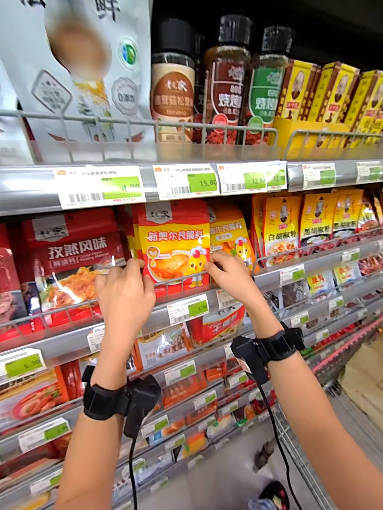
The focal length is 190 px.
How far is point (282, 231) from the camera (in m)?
0.44
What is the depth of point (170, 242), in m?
0.33
